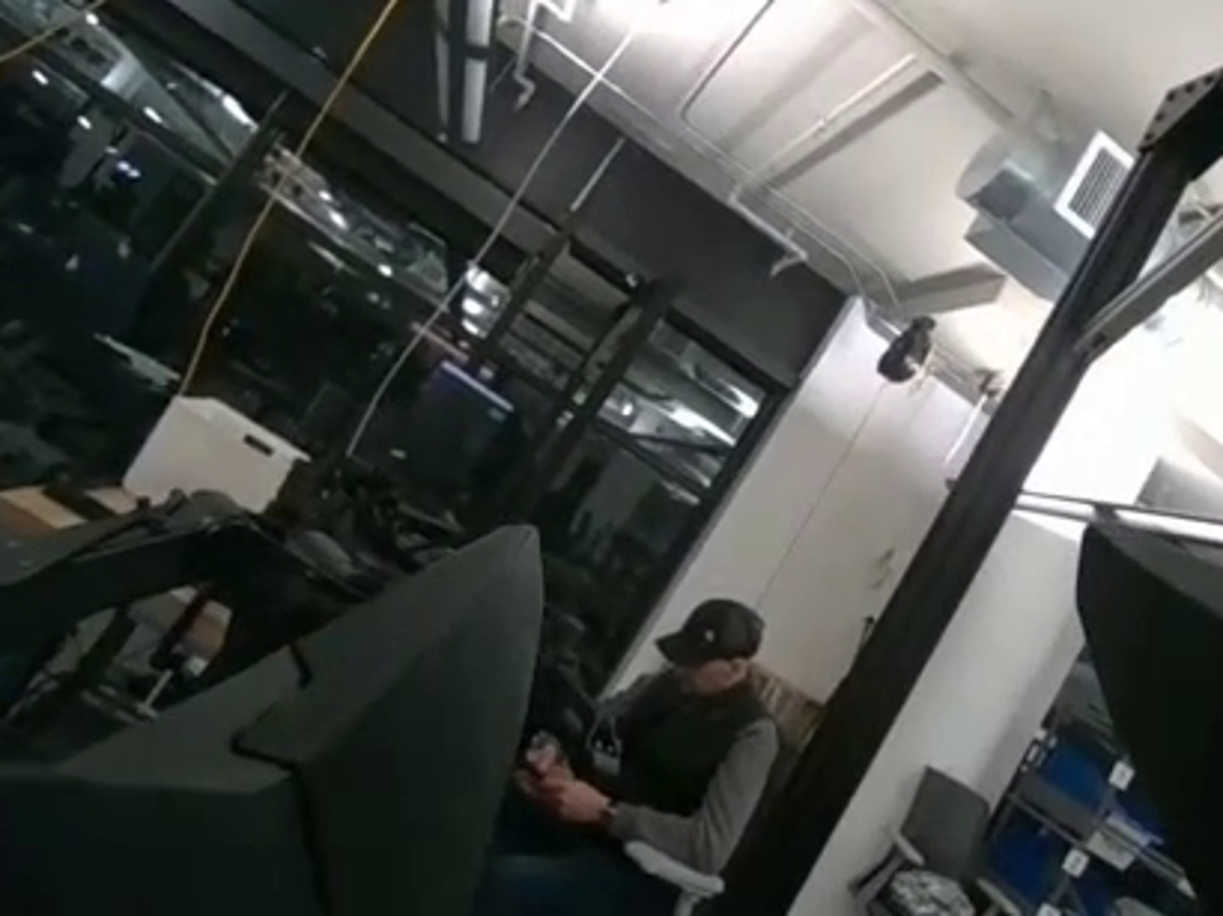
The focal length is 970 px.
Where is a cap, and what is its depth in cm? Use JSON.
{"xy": [720, 634], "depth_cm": 254.6}
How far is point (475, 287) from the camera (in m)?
4.717
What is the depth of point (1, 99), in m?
4.049
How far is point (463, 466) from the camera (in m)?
4.096
